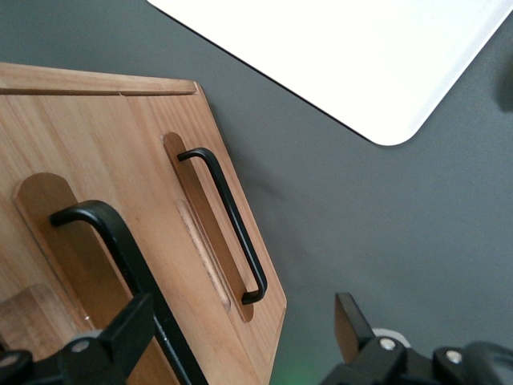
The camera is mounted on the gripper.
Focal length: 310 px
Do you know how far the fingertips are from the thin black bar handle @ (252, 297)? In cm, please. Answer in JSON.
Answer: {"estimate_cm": 17.4}
